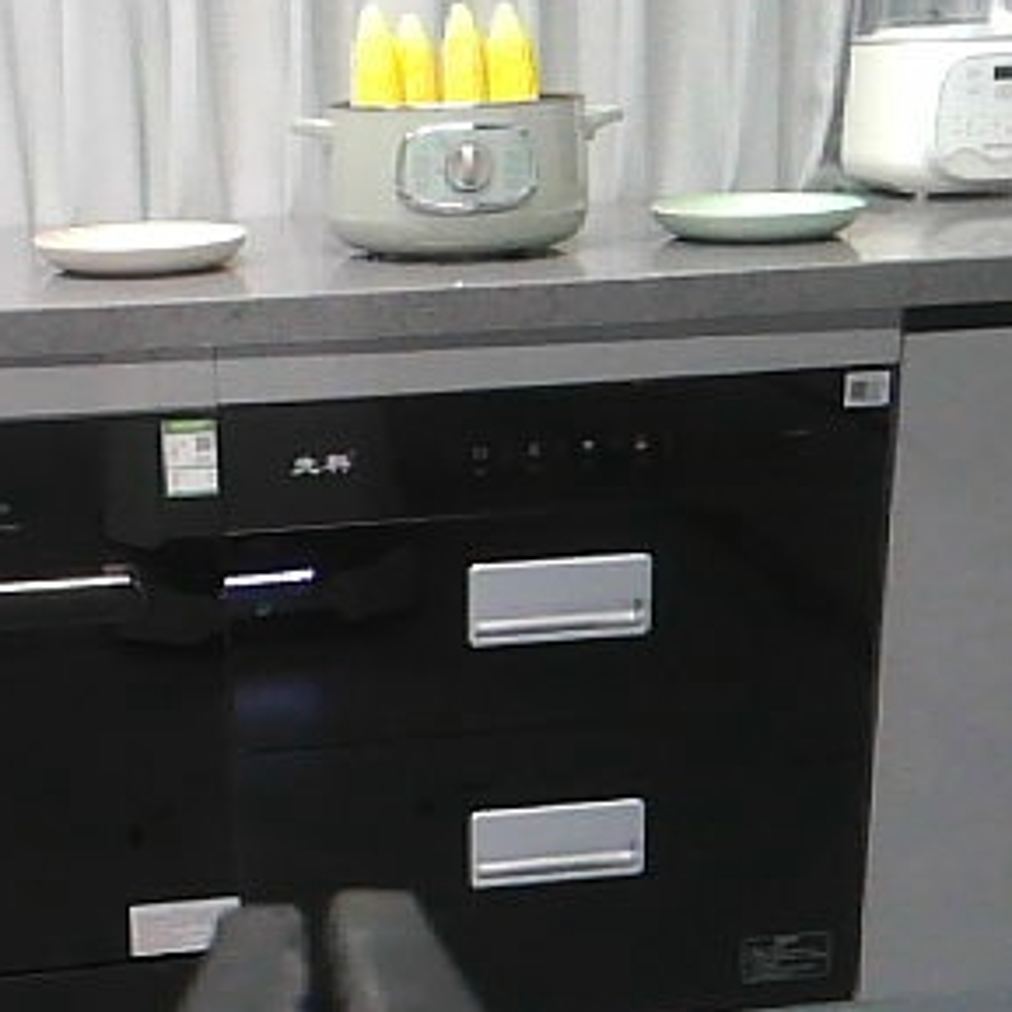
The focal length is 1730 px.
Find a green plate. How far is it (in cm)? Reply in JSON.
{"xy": [761, 215], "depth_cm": 157.5}
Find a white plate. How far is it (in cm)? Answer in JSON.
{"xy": [145, 250], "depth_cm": 149.8}
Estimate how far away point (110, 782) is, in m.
1.52
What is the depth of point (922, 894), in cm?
166.8
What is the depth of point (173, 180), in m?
1.98
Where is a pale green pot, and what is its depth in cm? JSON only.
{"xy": [446, 183], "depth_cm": 149.7}
